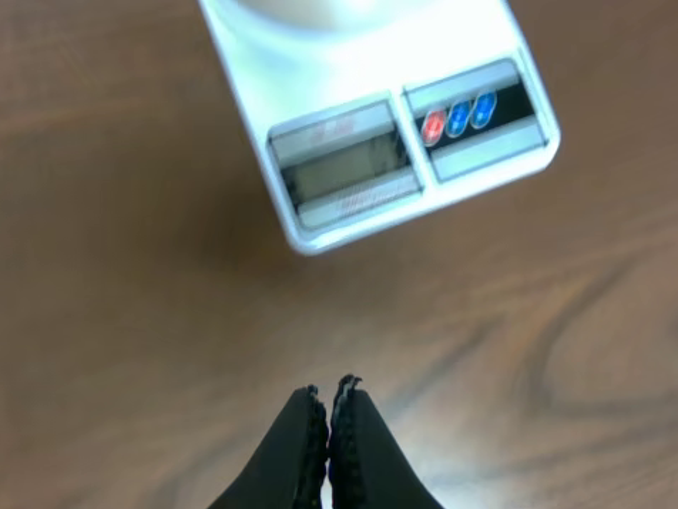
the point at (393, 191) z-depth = 23.5 cm
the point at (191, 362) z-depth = 23.0 cm
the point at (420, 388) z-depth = 23.3 cm
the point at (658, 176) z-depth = 26.0 cm
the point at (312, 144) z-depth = 23.3 cm
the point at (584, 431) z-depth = 23.3 cm
